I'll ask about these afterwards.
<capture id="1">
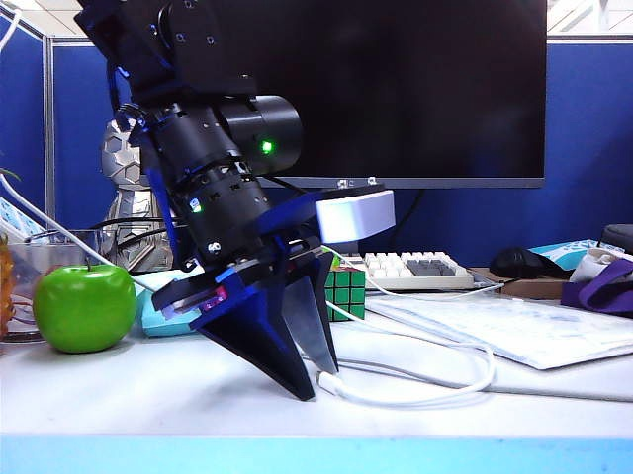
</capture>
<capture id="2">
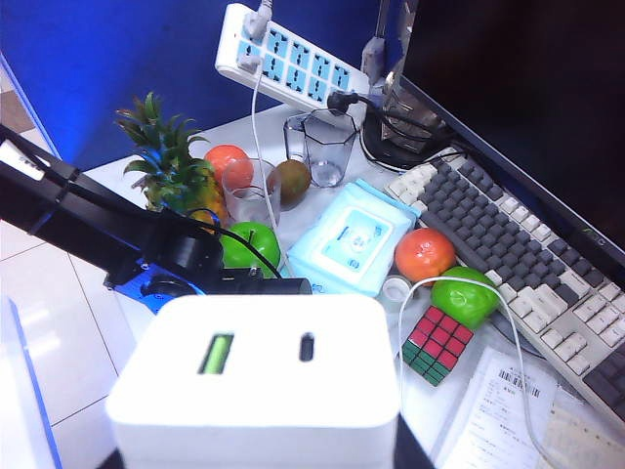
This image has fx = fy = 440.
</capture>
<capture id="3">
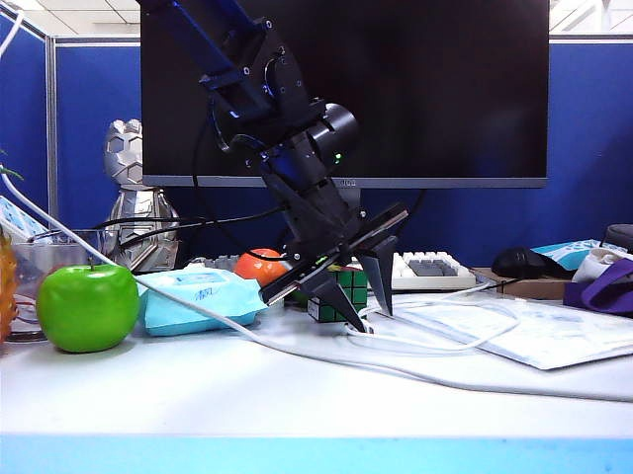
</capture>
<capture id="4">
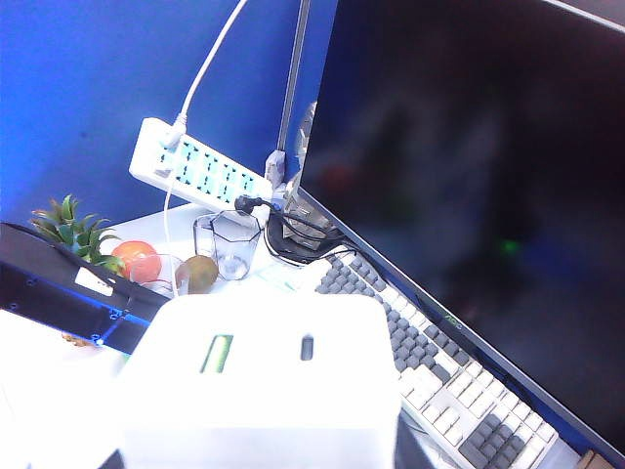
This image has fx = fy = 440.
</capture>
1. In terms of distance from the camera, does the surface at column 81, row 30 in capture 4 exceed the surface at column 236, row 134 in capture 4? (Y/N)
N
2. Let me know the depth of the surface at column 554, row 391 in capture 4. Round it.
~50 cm
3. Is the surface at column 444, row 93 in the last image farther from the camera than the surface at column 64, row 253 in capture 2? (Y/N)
N
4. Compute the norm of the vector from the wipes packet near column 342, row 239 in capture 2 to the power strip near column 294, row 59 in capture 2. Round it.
~30 cm
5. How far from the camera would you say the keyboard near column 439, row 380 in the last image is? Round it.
~66 cm
